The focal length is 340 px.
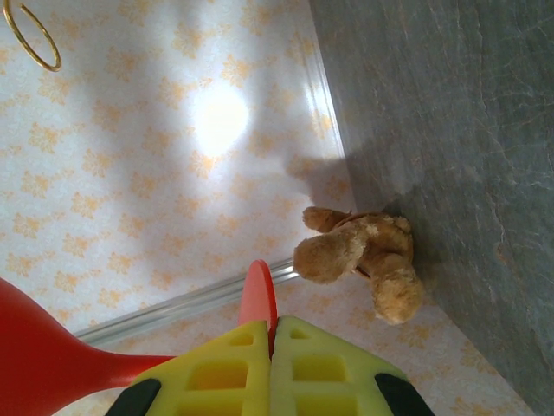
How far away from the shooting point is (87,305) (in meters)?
0.760

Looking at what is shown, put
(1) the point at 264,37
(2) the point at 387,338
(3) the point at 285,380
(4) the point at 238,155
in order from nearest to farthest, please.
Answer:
1. (3) the point at 285,380
2. (2) the point at 387,338
3. (1) the point at 264,37
4. (4) the point at 238,155

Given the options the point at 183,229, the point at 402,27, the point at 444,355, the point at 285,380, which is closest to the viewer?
the point at 285,380

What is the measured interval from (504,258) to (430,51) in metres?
0.194

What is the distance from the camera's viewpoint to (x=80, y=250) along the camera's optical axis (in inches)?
27.82

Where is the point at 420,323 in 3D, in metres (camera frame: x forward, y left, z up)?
(0.562, -0.245, -0.190)

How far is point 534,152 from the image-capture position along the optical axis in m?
0.226

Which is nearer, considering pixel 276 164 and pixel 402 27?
pixel 402 27

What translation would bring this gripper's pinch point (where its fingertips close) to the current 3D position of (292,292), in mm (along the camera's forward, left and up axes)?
(635, -40, -144)

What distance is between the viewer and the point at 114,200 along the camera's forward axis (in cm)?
67.7

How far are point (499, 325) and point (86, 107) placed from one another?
27.20 inches

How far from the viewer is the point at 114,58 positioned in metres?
0.582

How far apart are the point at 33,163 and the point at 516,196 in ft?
2.417

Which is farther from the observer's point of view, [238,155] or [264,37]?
[238,155]

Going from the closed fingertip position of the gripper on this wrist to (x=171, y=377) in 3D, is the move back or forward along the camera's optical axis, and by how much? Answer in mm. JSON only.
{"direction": "back", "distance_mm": 30}

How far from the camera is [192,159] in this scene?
668 millimetres

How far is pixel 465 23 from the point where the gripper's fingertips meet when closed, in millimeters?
268

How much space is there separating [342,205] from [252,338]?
69.2cm

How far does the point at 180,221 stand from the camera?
71.4 cm

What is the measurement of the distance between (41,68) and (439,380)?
792mm

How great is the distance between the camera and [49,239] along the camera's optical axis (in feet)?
2.260

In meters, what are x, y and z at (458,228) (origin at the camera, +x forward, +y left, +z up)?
(0.356, -0.195, -0.021)

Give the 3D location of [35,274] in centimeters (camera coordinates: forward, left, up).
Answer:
(71.4, 50.1, -13.8)

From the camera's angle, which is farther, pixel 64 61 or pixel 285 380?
pixel 64 61

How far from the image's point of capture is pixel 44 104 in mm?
594

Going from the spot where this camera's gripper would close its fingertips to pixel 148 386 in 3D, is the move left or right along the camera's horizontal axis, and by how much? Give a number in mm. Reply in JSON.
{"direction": "left", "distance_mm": 23}

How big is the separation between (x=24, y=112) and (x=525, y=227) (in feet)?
2.421
